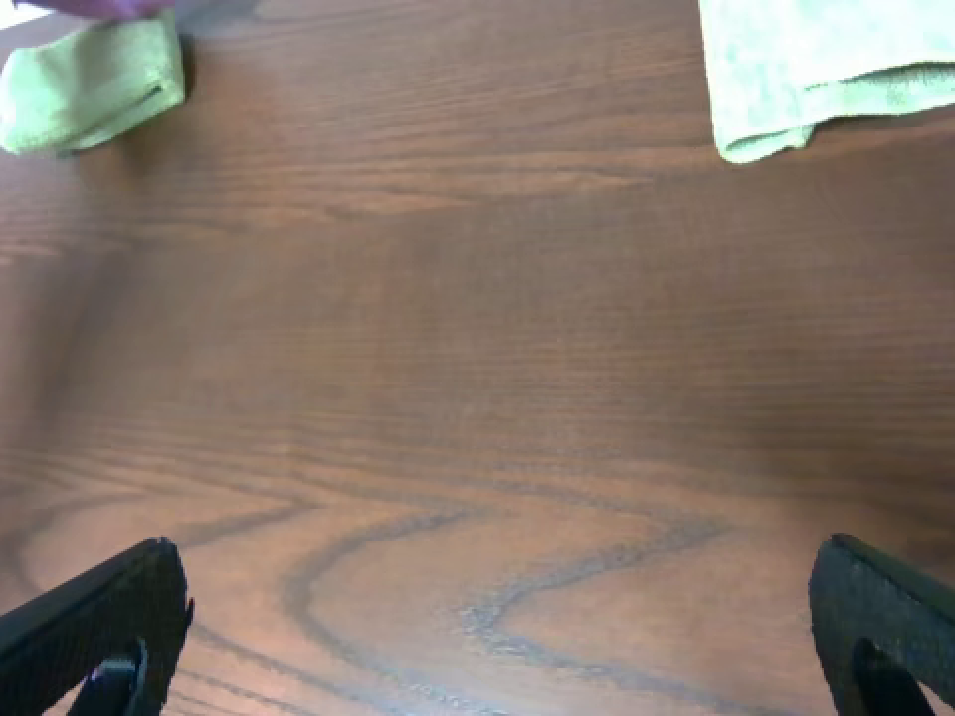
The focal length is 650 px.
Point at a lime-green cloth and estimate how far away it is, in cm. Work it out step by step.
Pixel: (92, 82)
Endpoints: (0, 115), (180, 58)
Size in pixels = √((180 - 0)² + (115 - 58)²) = 189 px
Real size ≈ 15.8 cm
Depth = focal length × real size / size in pixels = 650 × 15.8 / 189 = 54.3 cm
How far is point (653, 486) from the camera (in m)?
0.275
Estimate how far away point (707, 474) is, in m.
0.269
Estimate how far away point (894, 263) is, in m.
0.279
